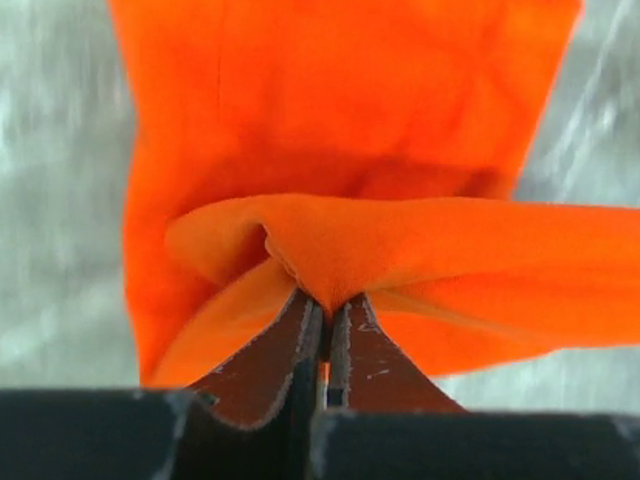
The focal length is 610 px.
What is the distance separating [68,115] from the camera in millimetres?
249

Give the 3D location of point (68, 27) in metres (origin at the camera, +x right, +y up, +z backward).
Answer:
(-0.098, 0.083, -0.239)

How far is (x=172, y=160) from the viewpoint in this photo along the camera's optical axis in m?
0.264

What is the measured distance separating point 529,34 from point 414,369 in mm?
295

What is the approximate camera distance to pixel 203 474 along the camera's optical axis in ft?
0.147

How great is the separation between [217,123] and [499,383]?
266 mm

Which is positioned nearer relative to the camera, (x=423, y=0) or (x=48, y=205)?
(x=48, y=205)

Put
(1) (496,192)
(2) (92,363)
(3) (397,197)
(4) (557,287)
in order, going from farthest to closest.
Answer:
(1) (496,192)
(3) (397,197)
(2) (92,363)
(4) (557,287)

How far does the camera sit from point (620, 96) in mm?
383

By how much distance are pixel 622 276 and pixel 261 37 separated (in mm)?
179

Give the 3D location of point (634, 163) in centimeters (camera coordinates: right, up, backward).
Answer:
(22.1, 5.4, -40.8)

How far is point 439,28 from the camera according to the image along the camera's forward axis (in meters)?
0.304

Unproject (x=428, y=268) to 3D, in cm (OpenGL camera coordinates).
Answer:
(2.8, -0.7, -15.5)

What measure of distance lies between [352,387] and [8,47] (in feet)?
0.706

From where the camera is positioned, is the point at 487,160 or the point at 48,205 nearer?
the point at 48,205

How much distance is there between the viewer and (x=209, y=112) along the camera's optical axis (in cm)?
26.7

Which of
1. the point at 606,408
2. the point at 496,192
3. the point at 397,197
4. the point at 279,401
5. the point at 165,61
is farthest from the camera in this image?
the point at 606,408

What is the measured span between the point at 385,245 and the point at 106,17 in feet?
0.548

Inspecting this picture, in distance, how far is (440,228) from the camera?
15.4 cm

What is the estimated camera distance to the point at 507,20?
321mm

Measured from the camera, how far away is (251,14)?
263 mm

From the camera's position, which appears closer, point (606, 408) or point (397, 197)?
point (397, 197)
